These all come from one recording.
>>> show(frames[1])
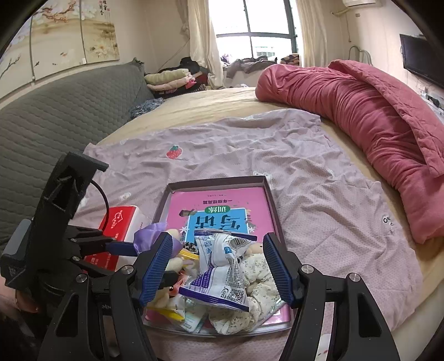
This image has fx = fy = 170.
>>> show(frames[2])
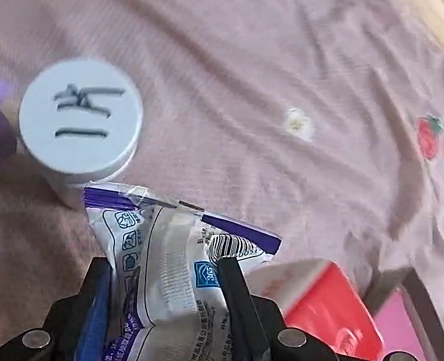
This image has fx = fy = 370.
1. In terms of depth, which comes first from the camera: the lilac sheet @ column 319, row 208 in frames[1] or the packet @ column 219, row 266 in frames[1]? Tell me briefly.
The nearer one is the packet.
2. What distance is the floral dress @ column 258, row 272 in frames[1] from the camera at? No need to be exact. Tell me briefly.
It's about 18 centimeters away.
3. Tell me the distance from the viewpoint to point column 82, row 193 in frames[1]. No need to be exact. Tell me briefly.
Somewhere near 8 centimeters.
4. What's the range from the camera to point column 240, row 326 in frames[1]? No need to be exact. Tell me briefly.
About 13 centimeters.
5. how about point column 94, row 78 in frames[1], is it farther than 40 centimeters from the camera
yes
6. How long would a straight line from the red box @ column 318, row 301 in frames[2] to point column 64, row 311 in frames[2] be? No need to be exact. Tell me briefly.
Close to 11 centimeters.
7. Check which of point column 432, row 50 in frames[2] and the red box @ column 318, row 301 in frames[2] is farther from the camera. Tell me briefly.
Point column 432, row 50 in frames[2], it's more distant.
